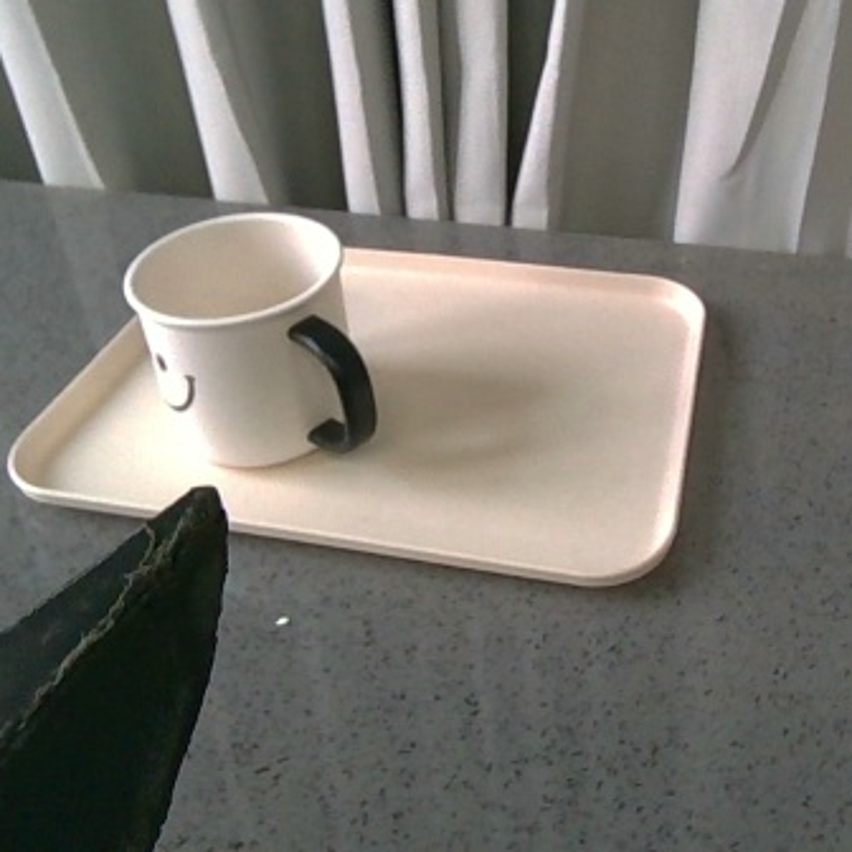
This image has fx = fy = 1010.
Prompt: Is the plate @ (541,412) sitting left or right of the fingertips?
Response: left

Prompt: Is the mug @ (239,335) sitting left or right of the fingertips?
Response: left

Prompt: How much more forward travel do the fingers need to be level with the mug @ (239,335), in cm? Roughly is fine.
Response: 27 centimeters

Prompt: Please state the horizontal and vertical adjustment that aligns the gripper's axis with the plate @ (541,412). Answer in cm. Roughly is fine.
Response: 2 centimeters left / 23 centimeters down

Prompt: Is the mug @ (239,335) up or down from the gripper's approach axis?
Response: down

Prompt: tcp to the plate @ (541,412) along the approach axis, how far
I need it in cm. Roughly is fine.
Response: 33 centimeters

